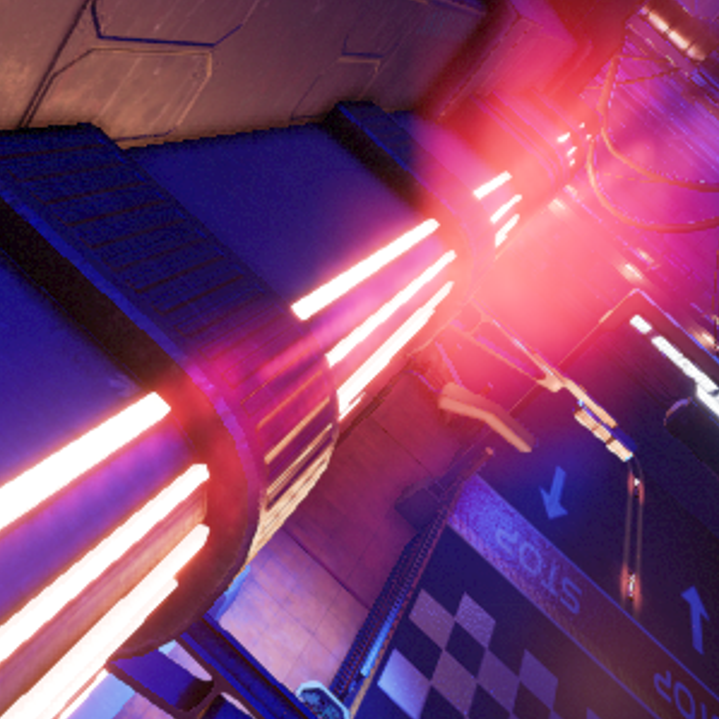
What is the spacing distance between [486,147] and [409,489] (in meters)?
14.2

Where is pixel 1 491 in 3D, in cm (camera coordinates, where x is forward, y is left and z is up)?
(114, 49, -17)

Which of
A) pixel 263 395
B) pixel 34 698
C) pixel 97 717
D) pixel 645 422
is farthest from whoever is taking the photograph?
pixel 645 422

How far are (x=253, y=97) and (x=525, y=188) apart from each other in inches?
96.8

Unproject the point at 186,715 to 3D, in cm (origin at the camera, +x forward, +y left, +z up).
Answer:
(338, 68, -142)

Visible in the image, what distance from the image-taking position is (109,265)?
1475mm

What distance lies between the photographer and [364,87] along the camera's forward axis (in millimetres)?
3182

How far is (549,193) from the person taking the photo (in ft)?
14.4

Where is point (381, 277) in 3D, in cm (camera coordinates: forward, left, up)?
(243, -8, 27)

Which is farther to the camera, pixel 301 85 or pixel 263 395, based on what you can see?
pixel 301 85

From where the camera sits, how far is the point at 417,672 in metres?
15.1

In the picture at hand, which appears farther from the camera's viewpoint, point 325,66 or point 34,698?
point 325,66

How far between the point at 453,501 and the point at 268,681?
16.6 m

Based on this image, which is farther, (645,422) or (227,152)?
(645,422)

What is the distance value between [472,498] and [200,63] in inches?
750

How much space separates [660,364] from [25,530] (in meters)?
40.1

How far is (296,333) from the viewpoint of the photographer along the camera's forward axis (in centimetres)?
172

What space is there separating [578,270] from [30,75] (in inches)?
1535

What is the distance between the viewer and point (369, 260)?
7.84 ft

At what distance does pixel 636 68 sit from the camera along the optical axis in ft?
109

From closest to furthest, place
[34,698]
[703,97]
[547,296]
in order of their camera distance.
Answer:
[34,698], [703,97], [547,296]

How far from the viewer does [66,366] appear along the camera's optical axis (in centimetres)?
139

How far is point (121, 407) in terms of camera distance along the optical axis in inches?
55.2
